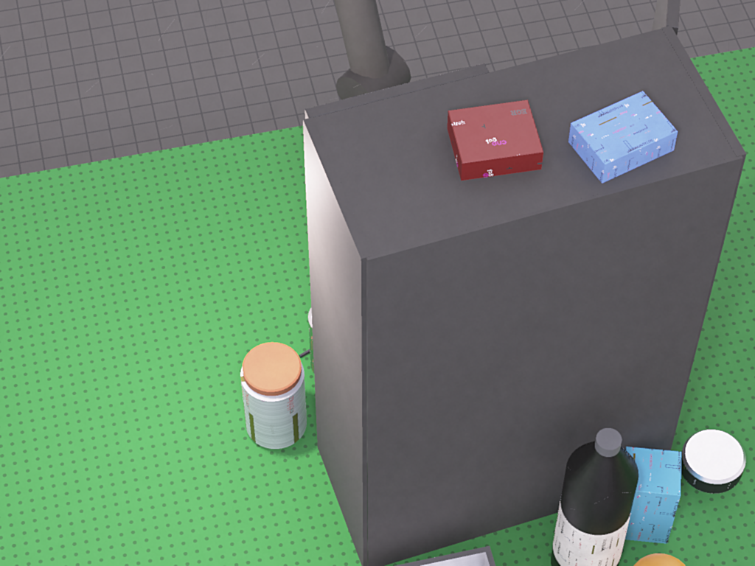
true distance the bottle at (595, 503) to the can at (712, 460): 32 cm
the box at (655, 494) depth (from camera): 236 cm
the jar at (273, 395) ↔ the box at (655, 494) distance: 50 cm
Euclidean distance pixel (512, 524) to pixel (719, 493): 28 cm
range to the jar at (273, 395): 243 cm
